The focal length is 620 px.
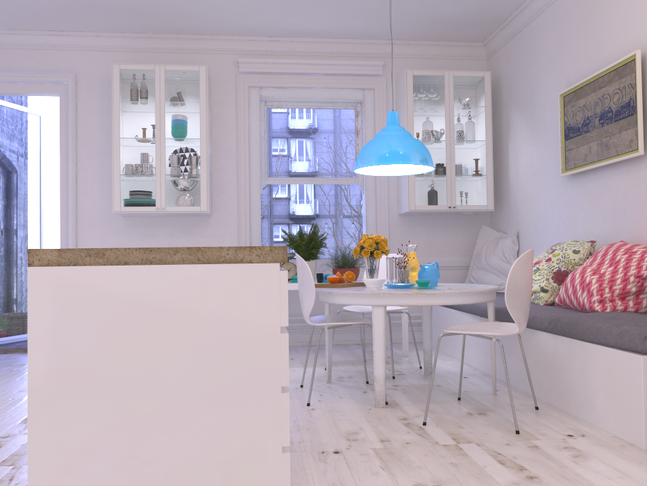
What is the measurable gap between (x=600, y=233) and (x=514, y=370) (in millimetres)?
1165

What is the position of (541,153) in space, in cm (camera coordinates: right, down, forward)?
(178, -73, 503)

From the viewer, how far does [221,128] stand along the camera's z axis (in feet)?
19.2

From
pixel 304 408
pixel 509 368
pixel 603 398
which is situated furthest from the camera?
pixel 509 368

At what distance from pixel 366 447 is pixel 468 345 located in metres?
2.21

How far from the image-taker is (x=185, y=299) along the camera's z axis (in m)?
1.59

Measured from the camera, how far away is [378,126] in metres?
6.02

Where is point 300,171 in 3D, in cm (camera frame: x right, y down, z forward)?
(-22, -71, 608)

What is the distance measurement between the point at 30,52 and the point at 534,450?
5429 millimetres

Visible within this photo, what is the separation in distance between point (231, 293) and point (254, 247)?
0.13m

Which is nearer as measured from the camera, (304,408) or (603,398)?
(603,398)

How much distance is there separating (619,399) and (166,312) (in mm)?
2113

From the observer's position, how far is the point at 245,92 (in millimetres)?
5891

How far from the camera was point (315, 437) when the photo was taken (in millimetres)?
2796

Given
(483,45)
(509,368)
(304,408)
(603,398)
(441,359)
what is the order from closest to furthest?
(603,398) < (304,408) < (509,368) < (441,359) < (483,45)

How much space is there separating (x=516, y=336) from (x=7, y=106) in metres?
5.36

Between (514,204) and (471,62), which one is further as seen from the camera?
(471,62)

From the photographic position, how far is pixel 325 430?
2.92 metres

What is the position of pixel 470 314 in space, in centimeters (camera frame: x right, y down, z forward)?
(110, 53, 460)

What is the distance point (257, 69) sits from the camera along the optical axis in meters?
5.82

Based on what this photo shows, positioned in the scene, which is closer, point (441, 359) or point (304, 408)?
point (304, 408)

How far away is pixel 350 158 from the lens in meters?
6.13

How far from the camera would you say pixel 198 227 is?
581 cm
